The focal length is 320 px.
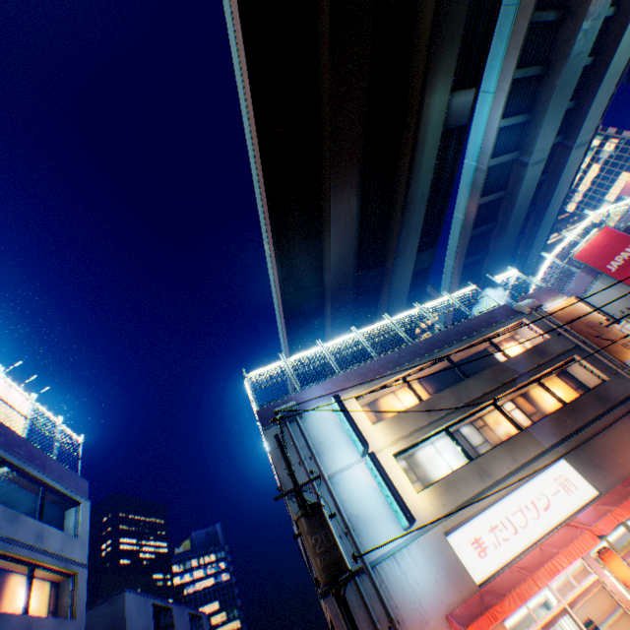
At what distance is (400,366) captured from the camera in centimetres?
1590

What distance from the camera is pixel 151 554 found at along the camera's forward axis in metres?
63.5

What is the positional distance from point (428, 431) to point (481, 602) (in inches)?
214

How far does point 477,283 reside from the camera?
39.4 m

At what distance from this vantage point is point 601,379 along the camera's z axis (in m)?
15.1

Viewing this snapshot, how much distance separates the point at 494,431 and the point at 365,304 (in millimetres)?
21242

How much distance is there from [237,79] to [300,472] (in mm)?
21879

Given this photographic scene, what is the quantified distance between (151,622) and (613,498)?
2523cm

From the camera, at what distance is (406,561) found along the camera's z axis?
10258 mm

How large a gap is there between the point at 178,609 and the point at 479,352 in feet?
93.6

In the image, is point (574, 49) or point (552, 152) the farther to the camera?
point (552, 152)

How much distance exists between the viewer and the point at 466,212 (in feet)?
104

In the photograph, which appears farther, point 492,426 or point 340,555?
point 492,426

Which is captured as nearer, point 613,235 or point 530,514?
point 530,514

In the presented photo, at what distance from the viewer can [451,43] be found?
19.6 m

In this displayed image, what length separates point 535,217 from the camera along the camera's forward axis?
34.8 metres

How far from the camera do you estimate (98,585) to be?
2329 inches

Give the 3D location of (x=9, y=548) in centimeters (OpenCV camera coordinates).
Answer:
(-1047, 801, 1079)

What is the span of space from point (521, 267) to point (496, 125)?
65.1 feet

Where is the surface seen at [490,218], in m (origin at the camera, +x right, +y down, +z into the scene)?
(18.22, -10.05, 32.66)

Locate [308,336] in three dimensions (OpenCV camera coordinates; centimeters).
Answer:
(-68, 225, 3353)

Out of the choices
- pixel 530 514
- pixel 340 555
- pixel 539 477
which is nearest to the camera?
pixel 340 555

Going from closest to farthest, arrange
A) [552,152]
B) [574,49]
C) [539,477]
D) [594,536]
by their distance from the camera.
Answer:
[594,536]
[539,477]
[574,49]
[552,152]
